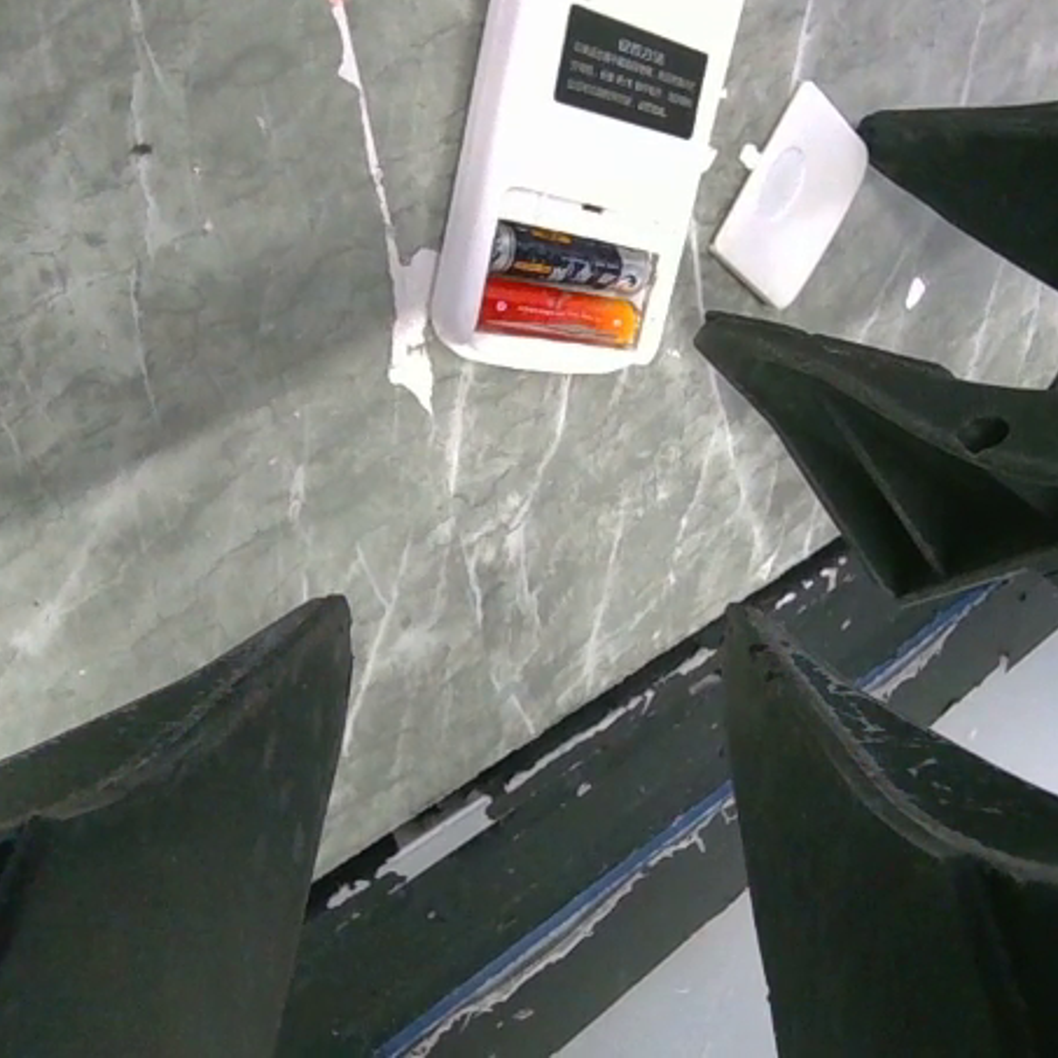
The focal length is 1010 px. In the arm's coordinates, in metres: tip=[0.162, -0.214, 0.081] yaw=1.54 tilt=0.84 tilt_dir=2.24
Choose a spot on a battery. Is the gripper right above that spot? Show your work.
Battery: pixel (538, 253)
Going straight down, the gripper lands at: (308, 483)
Offset right in the picture ≈ 0.045 m
Offset up in the picture ≈ 0.042 m
Picture right, in the arm's axes = (cos(yaw), sin(yaw)) = (cos(1.54), sin(1.54)) = (0.031, 1.000)
Picture up, in the arm's axes = (-sin(yaw), cos(yaw)) = (-1.000, 0.031)
Move = offset right × picture right + offset up × picture up = 0.045 × (0.031, 1.000) + 0.042 × (-1.000, 0.031) = (-0.041, 0.046) m
New position = tip + move = (0.162, -0.214) + (-0.041, 0.046) = (0.121, -0.168) m
Length of the move = √((-0.041)² + 0.046²) = 0.062 m
Lined up (within 0.02 m)? 0.062 ≥ 0.02, so no
